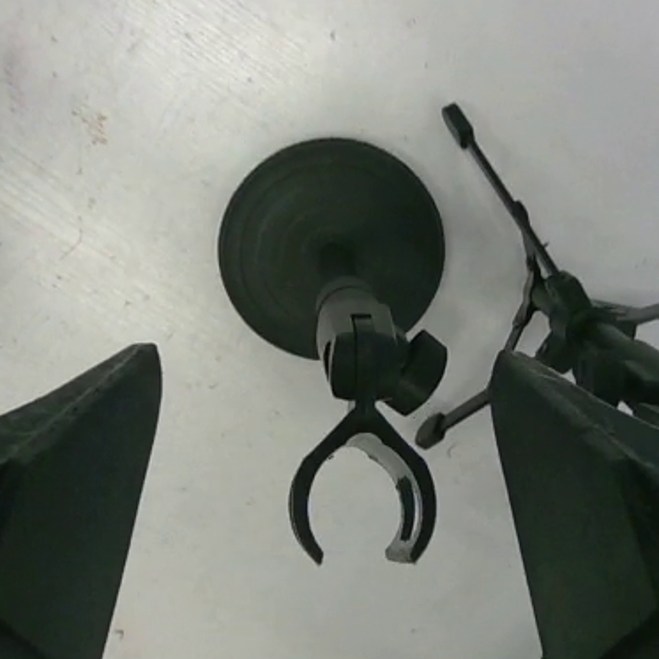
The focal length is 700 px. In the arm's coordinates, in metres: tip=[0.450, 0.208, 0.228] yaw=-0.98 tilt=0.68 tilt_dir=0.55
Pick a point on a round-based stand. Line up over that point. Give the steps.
Round-based stand: pixel (336, 195)
Where the gripper would land: (318, 236)
Offset right in the image ≈ 0.009 m
Offset up in the image ≈ 0.020 m
Image right, in the arm's axes = (cos(yaw), sin(yaw)) = (cos(-0.98), sin(-0.98)) = (0.557, -0.830)
Image up, in the arm's axes = (-sin(yaw), cos(yaw)) = (0.830, 0.557)
Move = offset right × image right + offset up × image up = 0.009 × (0.557, -0.830) + 0.020 × (0.830, 0.557) = (0.022, 0.004) m
Target = tip + move = (0.450, 0.208) + (0.022, 0.004) = (0.472, 0.212) m
Length of the move = √(0.022² + 0.004²) = 0.022 m
Lined up already (within 0.02 m)? 0.022 ≥ 0.02, so no
